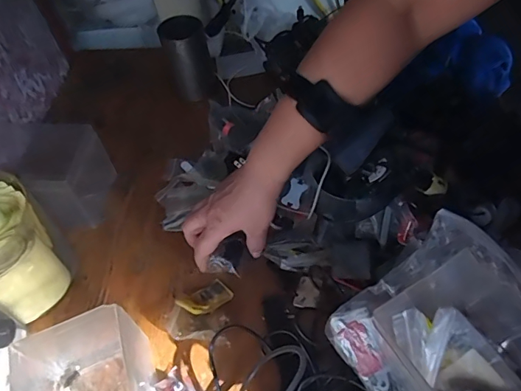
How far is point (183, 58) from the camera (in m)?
0.628
